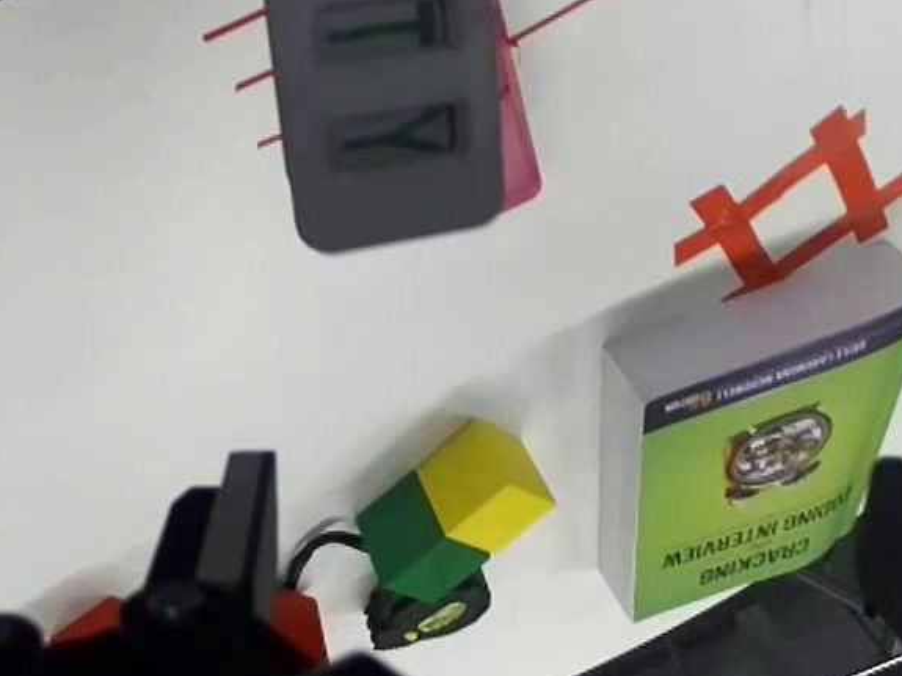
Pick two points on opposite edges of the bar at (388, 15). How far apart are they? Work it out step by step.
Real size: about 5.0 cm
Opposite edges: (267, 27), (493, 5)
Size in pixels = sqrt((493 - 267)^2 + (27 - 5)^2) = 227 px
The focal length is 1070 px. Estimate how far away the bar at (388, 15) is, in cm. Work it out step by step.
Depth = focal length * real size / size in pixels = 1070 * 5.0 / 227 = 23.6 cm
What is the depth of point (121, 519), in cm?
57.2
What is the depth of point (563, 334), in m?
0.58
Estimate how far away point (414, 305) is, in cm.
52.6
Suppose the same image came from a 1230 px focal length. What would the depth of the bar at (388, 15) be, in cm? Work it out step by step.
Depth = focal length * real size / size in pixels = 1230 * 5.0 / 227 = 27.1 cm
